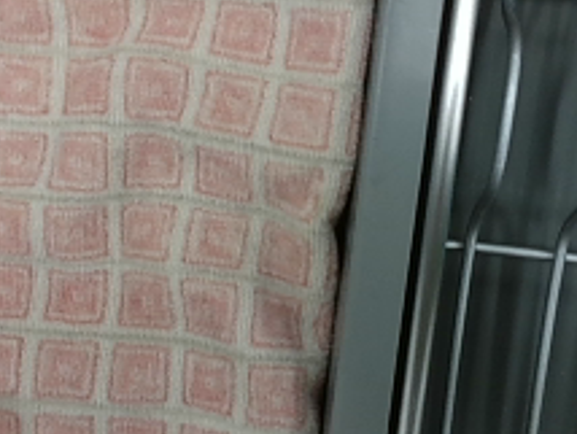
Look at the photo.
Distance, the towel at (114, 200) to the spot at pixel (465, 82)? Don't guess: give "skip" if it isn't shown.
4.3 in or so.
